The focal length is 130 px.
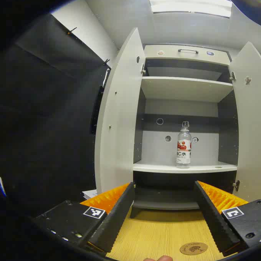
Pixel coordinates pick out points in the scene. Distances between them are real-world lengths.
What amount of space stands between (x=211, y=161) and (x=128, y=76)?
67.0 cm

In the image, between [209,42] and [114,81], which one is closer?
[114,81]

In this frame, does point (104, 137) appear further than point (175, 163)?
No

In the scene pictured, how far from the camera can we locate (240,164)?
1.054 feet

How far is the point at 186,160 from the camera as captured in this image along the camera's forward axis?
0.433m

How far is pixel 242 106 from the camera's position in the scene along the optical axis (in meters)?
0.333

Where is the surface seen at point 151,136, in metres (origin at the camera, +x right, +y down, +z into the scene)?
(0.117, 0.041, 0.698)

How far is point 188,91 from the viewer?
21.90 inches

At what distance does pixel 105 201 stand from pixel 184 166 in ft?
1.361

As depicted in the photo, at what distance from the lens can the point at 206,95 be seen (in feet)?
1.810

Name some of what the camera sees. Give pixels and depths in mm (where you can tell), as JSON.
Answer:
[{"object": "coaster", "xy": [193, 248]}, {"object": "open cabinet", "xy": [185, 104], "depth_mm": 664}, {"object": "bottle", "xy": [183, 148], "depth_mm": 440}, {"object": "wooden table", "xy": [158, 235]}]

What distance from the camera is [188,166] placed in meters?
0.437

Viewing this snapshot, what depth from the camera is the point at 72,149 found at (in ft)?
2.860

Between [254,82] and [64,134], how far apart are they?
1.102 meters

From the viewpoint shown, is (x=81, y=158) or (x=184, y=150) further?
(x=81, y=158)

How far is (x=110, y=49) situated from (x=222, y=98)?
2108mm

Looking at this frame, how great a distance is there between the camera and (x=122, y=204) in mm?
104

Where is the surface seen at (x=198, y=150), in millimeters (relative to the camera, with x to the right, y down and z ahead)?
(382, 132, 621)
